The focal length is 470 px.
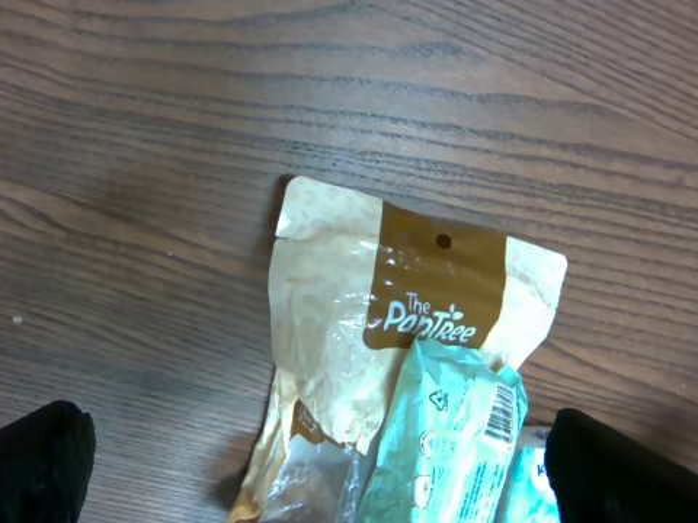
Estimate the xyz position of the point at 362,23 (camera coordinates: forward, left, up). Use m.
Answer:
(0.209, -0.006, 0.105)

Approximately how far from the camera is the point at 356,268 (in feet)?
0.652

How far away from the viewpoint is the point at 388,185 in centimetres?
22.7

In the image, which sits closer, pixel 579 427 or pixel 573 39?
pixel 579 427

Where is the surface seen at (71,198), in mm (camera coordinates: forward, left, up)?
(199, 122, 28)

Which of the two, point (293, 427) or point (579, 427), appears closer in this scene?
point (579, 427)

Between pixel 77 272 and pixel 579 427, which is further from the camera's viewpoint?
pixel 77 272

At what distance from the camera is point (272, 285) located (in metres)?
0.198

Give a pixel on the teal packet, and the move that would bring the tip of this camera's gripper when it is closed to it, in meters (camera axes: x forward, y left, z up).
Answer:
(445, 435), offset (0.107, -0.048, -0.039)

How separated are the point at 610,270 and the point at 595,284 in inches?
0.41

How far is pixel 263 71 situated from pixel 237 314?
0.112 m

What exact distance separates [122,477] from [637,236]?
0.296m

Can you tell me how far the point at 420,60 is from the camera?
8.58 inches

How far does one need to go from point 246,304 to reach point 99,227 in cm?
7.5

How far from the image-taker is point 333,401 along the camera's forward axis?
7.83 inches

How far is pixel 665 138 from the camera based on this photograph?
0.251m

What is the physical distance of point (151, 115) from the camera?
7.84 inches

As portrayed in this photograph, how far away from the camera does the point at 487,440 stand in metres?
0.217

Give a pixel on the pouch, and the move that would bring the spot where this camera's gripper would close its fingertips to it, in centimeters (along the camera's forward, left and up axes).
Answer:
[343,304], offset (10.1, -0.5, 1.6)
